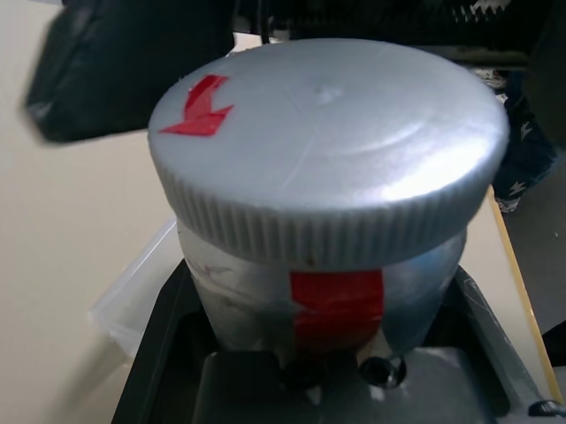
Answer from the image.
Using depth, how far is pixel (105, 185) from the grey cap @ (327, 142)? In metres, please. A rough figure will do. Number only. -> 0.30
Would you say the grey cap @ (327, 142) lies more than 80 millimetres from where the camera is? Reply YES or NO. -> NO
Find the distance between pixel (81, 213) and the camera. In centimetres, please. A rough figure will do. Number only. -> 28
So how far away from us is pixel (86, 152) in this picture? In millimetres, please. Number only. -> 343
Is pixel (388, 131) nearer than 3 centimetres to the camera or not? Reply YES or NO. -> NO
